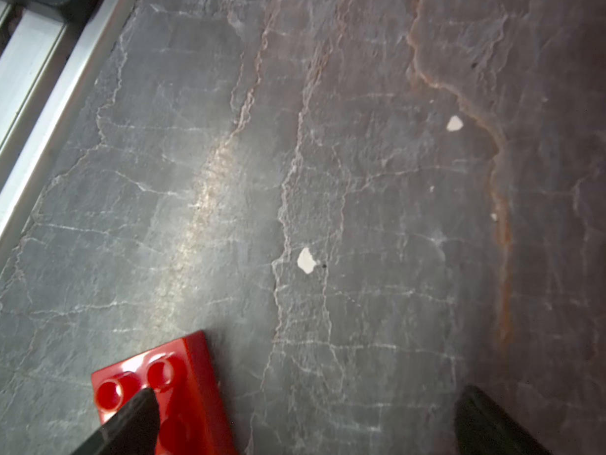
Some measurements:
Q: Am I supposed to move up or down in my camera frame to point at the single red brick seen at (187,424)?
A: In the gripper's camera frame, the direction toward the single red brick seen at (187,424) is down.
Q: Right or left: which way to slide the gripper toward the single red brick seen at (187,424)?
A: To line up with the single red brick seen at (187,424), the gripper must shift left.
